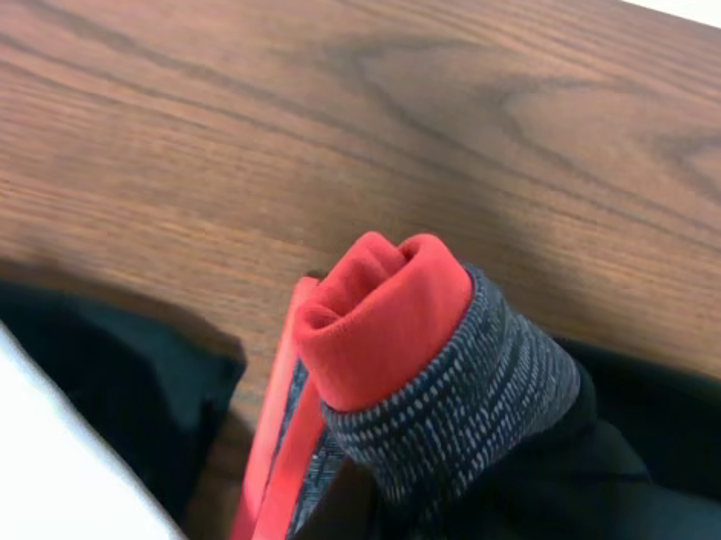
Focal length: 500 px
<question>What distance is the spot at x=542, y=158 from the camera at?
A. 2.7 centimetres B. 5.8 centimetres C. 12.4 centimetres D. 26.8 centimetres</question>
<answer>D.</answer>
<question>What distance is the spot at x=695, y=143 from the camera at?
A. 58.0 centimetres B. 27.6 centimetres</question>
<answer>B.</answer>
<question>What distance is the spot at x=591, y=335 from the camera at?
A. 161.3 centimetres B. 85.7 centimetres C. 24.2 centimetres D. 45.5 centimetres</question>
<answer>C.</answer>
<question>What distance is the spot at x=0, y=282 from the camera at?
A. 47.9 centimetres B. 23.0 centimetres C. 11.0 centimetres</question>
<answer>B.</answer>
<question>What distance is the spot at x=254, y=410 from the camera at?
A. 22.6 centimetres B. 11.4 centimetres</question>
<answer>A.</answer>
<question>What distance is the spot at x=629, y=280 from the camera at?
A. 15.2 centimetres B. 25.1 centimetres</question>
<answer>B.</answer>
